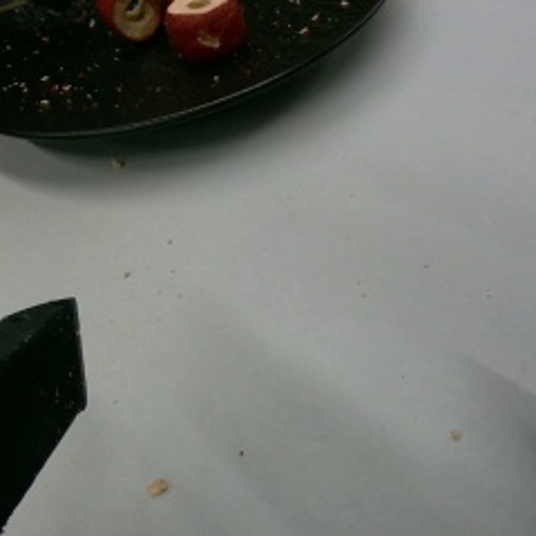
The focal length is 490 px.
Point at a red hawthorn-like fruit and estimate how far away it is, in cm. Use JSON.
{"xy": [204, 23], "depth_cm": 18.3}
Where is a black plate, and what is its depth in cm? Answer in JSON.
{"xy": [43, 77], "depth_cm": 20.9}
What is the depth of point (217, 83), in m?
0.175
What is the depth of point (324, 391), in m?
0.118
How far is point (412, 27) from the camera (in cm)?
20.4
